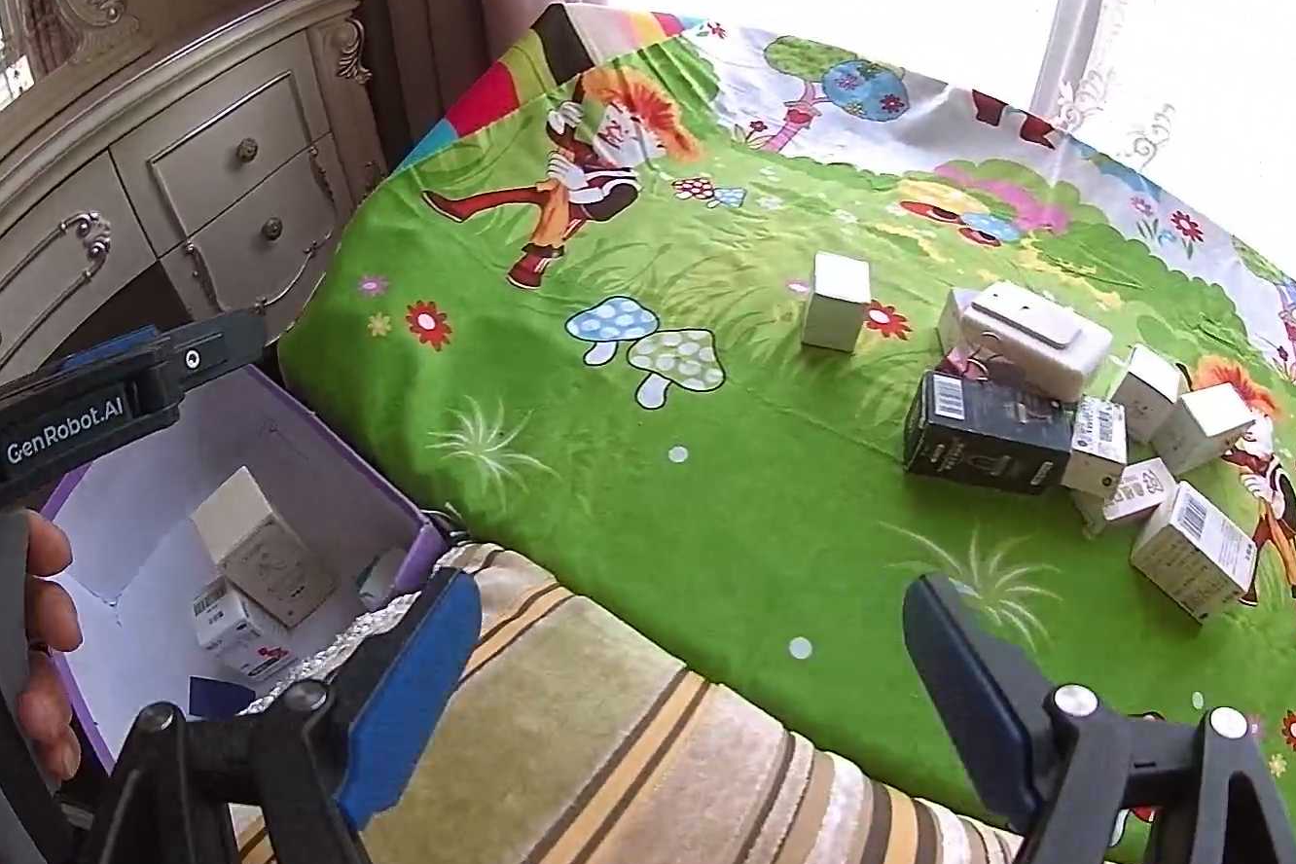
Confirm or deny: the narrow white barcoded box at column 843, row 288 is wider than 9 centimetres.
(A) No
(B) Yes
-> (A) No
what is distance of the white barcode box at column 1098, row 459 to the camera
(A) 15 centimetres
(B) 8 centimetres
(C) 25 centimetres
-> (C) 25 centimetres
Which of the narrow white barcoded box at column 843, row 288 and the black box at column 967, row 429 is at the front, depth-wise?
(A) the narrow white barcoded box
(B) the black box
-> (B) the black box
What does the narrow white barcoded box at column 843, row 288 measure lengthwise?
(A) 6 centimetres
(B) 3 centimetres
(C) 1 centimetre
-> (A) 6 centimetres
